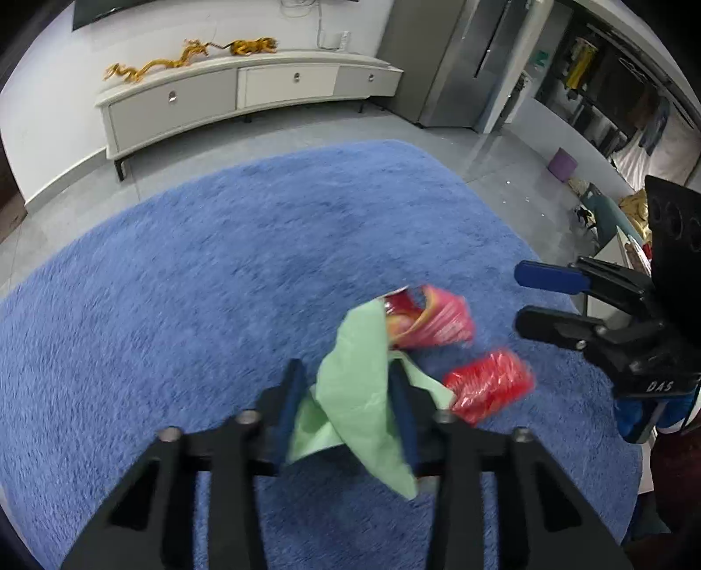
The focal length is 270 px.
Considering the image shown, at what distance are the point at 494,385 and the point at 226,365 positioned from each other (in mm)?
150

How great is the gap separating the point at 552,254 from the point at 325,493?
1615 millimetres

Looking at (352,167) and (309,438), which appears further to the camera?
(352,167)

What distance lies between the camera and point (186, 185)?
7.44 inches

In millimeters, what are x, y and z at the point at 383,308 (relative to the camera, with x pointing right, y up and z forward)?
(16, -5, 113)

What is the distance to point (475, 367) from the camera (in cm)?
14.3

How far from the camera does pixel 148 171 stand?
849mm

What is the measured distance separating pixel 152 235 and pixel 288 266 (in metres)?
0.110

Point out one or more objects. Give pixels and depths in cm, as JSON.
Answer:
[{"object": "red crinkled wrapper", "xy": [489, 386], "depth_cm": 13.1}, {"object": "crumpled green bag", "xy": [357, 390], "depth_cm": 9.9}, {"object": "blue rug", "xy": [219, 272], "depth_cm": 15.7}, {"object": "pink-red snack wrapper", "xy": [432, 322], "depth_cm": 13.8}]

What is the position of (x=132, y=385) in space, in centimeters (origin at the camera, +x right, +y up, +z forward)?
(-12.0, -5.0, 10.9)

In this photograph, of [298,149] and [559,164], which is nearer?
[298,149]

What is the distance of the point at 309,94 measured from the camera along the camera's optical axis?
116.6 cm

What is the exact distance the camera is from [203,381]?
123mm

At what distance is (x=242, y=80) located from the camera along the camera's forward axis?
86.1 centimetres

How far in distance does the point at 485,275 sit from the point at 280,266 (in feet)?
0.554

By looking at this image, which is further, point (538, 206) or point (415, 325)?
point (538, 206)

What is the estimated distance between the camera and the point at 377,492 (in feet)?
0.368

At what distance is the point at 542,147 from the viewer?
8.242ft
